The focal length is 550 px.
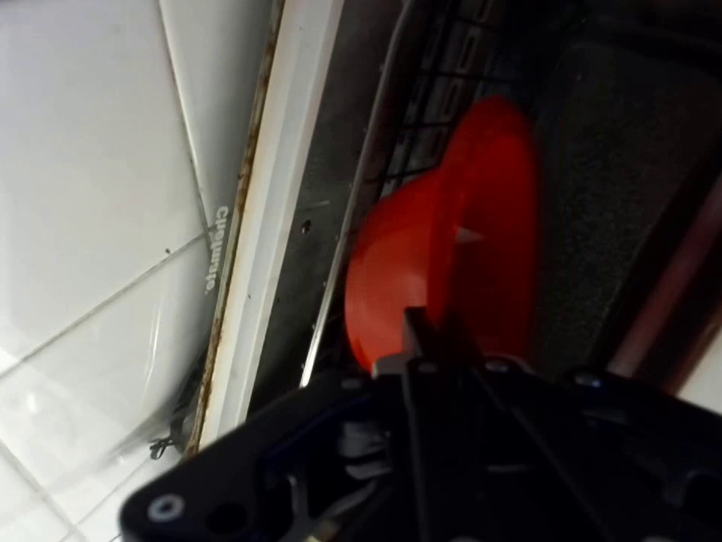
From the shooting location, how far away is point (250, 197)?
0.22 m

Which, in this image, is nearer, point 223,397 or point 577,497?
point 577,497

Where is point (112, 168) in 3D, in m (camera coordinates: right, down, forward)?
(-0.086, -0.035, 0.188)

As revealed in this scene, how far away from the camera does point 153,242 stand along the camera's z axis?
0.725 feet

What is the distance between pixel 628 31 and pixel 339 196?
0.22 m

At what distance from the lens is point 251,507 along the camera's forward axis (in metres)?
0.09

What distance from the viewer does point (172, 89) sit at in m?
0.20

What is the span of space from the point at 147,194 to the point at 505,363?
147 millimetres

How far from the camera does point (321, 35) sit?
0.637ft

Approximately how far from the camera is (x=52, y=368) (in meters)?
0.21

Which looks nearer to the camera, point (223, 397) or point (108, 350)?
point (108, 350)

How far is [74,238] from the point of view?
0.618 ft

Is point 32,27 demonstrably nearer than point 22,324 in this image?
Yes

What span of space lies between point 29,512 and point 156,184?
153mm

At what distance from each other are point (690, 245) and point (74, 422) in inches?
10.77

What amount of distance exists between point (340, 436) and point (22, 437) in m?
0.16

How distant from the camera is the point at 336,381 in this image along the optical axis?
0.393ft

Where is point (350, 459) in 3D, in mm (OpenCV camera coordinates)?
(-2, 42, 123)

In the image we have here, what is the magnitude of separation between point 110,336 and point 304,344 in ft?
0.35

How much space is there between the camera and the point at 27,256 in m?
0.18

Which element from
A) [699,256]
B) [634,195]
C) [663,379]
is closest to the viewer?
[663,379]

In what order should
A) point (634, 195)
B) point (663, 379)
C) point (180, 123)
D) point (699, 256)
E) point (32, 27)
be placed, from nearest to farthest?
point (32, 27) → point (663, 379) → point (180, 123) → point (699, 256) → point (634, 195)

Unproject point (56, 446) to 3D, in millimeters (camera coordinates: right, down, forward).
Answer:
(-128, 74, 226)
